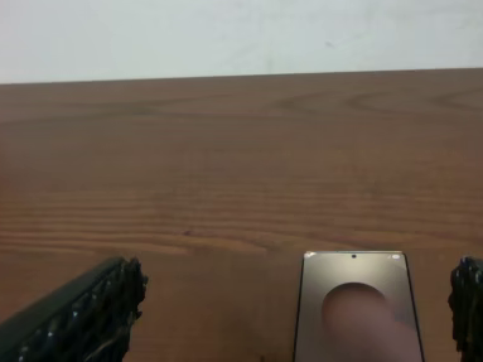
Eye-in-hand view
Query: Relative to the gripper, is the phone @ (353, 305) on the left? Yes or no?
Result: No
Query: To point my fingers straight at the phone @ (353, 305), up or down in my image? Use a full sentence.
Result: In my own camera frame, to point at the phone @ (353, 305) I have to go down.
Query: Robot, how far forward along the gripper's pointing direction is the phone @ (353, 305) from your fingertips? Use a full sentence.
Result: To be level with the phone @ (353, 305), the gripper must still advance 11.9cm.
